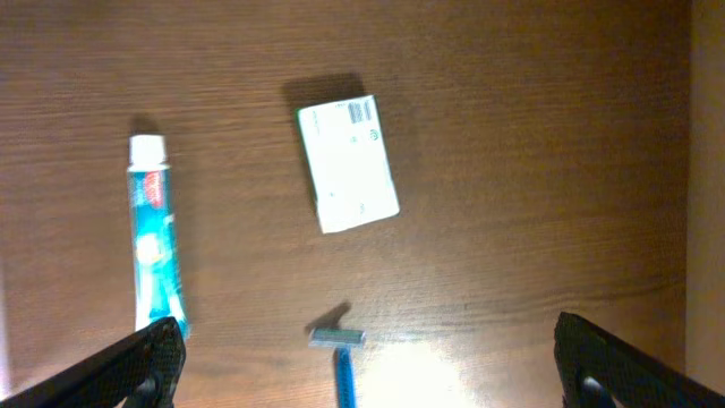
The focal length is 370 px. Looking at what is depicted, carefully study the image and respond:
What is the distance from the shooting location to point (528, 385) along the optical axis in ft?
1.073

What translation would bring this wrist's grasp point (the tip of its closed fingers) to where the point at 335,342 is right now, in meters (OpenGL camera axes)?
(-0.018, -0.073, -0.186)

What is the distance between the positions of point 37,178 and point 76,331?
111 mm

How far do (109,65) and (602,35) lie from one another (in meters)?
0.387

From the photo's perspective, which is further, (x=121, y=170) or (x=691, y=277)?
(x=691, y=277)

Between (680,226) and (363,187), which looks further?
(680,226)

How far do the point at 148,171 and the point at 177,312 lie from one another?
101 millimetres

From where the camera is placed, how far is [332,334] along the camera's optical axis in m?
0.285

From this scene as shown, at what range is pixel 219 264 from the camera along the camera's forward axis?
10.77 inches

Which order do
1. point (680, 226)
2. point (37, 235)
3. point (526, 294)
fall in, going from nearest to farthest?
point (37, 235)
point (526, 294)
point (680, 226)

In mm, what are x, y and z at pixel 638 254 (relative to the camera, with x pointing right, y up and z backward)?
(257, -48, -335)

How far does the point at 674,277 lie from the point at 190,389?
43.7 cm

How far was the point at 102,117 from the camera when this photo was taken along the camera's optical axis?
0.252 meters

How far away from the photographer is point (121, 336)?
0.266 meters

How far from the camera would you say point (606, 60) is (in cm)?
31.4

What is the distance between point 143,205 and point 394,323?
0.675 feet

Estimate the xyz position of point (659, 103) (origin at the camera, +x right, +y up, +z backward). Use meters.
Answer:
(0.269, 0.089, -0.326)

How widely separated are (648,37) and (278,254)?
1.203 ft

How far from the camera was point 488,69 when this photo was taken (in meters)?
0.296

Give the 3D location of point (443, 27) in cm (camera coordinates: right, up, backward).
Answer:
(6.6, 13.7, -28.8)

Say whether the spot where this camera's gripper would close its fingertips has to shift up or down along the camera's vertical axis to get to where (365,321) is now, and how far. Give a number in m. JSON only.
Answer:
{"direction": "down", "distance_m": 0.061}

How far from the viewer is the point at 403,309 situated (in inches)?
11.84

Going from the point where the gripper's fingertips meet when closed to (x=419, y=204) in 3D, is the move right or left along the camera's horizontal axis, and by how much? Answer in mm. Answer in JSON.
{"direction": "right", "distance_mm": 49}

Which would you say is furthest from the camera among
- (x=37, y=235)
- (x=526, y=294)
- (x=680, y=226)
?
(x=680, y=226)

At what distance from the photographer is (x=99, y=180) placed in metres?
0.255

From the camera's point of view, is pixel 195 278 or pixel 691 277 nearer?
pixel 195 278

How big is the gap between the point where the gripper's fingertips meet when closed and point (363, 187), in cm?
16.8
